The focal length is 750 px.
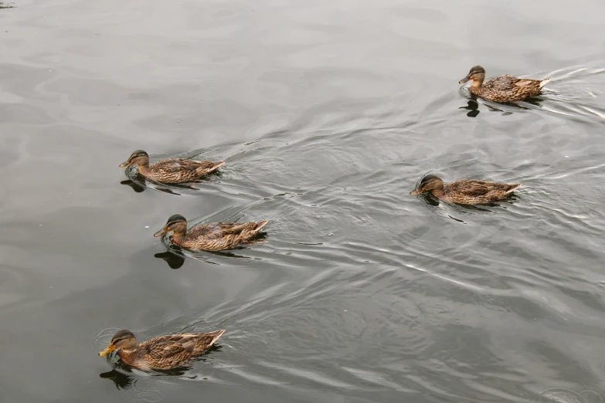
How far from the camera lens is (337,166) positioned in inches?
486

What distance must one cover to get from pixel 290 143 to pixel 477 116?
384 cm

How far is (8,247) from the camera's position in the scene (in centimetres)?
1046

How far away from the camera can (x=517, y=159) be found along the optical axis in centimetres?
1241

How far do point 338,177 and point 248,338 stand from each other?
4036 mm

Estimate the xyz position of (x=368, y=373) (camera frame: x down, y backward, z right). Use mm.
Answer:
(1890, -8203, 731)

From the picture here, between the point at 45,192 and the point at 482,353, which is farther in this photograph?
the point at 45,192

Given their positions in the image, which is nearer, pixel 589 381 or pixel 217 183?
pixel 589 381

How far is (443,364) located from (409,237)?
2569 millimetres

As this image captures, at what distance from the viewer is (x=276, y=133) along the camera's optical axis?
44.0ft

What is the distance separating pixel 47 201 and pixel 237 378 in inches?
199

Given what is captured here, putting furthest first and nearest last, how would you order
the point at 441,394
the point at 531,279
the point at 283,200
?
the point at 283,200 > the point at 531,279 > the point at 441,394

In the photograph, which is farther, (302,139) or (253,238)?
(302,139)

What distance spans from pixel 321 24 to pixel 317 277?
1026cm

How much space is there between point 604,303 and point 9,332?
7.22 meters

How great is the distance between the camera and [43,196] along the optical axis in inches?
459

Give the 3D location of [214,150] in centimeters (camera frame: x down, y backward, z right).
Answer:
(-88, -1302, -154)

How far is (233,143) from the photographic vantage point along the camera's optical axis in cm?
1320

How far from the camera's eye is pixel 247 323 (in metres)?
8.96

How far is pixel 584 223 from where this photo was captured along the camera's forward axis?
10633 millimetres

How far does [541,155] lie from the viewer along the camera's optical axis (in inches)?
490

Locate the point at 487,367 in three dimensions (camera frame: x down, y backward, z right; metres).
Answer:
(1.84, -8.27, 2.05)

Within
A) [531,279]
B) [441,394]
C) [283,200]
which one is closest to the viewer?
[441,394]
